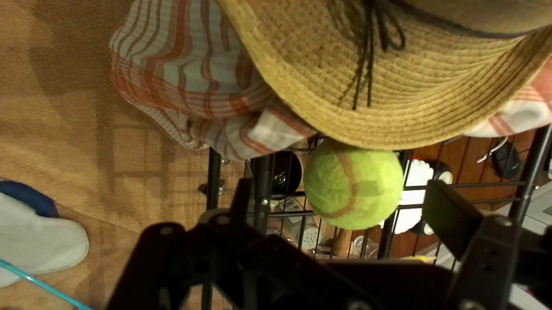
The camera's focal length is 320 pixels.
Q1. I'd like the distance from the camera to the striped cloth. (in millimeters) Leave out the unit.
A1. 210

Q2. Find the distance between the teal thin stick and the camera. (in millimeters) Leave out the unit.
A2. 438

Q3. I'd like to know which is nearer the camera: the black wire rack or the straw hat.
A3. straw hat

